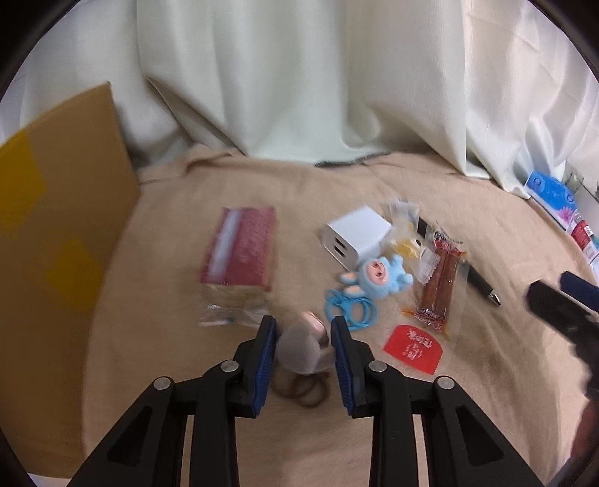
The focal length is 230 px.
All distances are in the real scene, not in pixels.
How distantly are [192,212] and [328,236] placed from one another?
5.51 inches

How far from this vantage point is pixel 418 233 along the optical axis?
19.3 centimetres

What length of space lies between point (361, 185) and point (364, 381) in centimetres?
22.2

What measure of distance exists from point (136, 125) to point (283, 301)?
30.6 cm

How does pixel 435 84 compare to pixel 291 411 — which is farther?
pixel 435 84

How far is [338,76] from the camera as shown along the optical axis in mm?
230

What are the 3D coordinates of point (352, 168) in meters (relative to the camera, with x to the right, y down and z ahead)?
(0.063, -0.120, 0.276)

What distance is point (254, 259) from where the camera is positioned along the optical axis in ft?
0.44

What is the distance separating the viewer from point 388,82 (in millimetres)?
196

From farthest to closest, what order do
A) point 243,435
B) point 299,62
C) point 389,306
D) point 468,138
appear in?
point 468,138, point 299,62, point 389,306, point 243,435

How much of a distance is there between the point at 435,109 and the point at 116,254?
390mm

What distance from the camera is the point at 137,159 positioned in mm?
271

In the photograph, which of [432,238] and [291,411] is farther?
[432,238]

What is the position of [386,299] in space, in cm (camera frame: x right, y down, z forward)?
(6.0, 2.8, 15.8)

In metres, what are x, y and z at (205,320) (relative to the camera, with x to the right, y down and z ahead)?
(-0.067, 0.040, 0.144)

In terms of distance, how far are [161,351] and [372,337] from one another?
5.63 inches

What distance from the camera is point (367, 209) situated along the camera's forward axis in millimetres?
184

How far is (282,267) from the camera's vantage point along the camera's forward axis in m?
0.17

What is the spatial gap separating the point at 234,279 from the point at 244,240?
29 millimetres

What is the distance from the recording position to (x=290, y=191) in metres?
0.23

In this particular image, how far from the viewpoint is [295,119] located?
10.46 inches

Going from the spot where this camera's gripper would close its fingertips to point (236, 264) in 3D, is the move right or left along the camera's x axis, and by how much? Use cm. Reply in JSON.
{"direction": "left", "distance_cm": 3.9}

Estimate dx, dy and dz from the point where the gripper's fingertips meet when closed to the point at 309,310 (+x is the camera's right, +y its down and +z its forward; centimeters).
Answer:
(0.4, -0.1, 2.2)

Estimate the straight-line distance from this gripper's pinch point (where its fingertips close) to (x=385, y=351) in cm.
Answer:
5.8

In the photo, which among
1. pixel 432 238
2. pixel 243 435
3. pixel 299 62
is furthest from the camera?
pixel 299 62

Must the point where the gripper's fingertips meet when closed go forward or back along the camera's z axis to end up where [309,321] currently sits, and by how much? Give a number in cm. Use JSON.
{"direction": "back", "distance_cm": 2.5}
